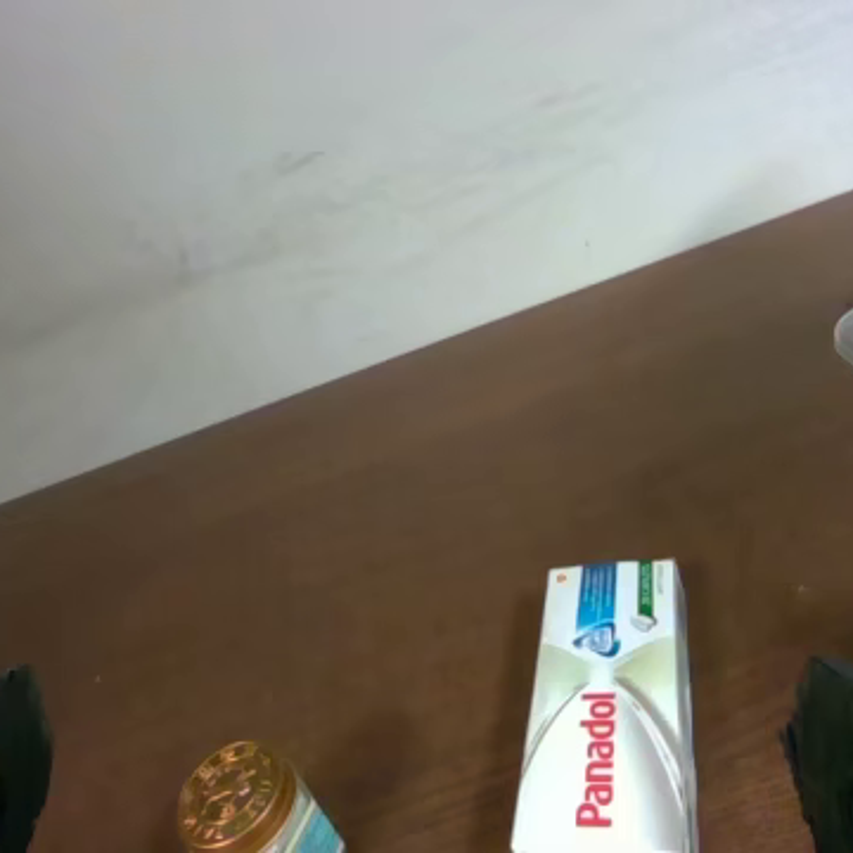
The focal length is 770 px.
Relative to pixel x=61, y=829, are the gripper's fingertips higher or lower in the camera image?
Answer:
In the camera image, the gripper's fingertips appear higher than pixel x=61, y=829.
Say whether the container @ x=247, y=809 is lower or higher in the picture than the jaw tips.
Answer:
In the picture, the container @ x=247, y=809 appears lower than the jaw tips.
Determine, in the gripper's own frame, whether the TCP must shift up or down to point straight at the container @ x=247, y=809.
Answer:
It's down in the gripper's frame.
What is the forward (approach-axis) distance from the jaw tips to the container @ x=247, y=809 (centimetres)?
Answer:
8.5 centimetres from the fingertips.
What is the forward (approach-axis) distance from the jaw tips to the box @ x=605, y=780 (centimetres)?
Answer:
9.2 centimetres from the fingertips.
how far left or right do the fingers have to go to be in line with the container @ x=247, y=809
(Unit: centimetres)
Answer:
It comes to 5.2 centimetres left.
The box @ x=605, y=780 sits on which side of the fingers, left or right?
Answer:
Right, that's it.
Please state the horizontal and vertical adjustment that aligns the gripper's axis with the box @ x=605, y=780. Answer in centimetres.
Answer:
It's 5.6 centimetres right and 12.7 centimetres down.
